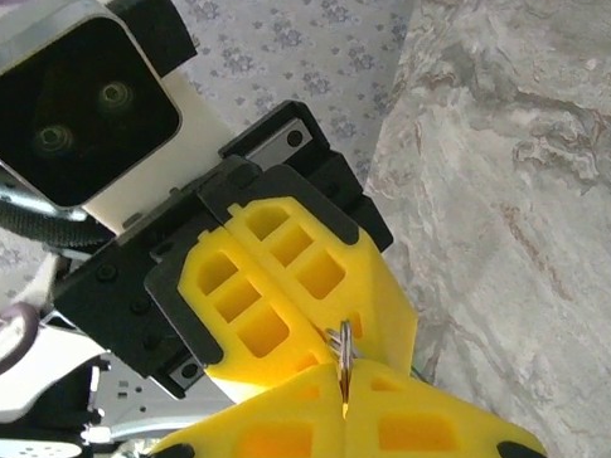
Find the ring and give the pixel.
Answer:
[342, 340]

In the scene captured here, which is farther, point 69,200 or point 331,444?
point 69,200

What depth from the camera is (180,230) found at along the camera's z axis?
0.490ft

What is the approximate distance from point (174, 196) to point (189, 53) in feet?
0.146

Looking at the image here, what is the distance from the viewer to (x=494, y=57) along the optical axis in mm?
527

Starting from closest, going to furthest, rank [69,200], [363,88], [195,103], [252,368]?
1. [252,368]
2. [69,200]
3. [195,103]
4. [363,88]

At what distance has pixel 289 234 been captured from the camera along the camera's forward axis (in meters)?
0.130

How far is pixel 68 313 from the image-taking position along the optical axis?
14.9cm

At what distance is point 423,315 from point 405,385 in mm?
528

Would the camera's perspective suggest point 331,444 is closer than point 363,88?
Yes

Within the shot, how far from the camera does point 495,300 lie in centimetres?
47.8

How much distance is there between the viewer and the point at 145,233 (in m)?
0.151

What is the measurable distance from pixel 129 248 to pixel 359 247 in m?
0.072

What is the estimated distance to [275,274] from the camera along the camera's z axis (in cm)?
12.4

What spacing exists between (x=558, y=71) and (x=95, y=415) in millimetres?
527

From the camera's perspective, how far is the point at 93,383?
0.468 metres

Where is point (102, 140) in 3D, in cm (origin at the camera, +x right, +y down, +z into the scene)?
(-5.3, -2.3, 13.1)

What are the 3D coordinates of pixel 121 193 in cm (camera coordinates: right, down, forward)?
(-5.9, -1.2, 16.2)
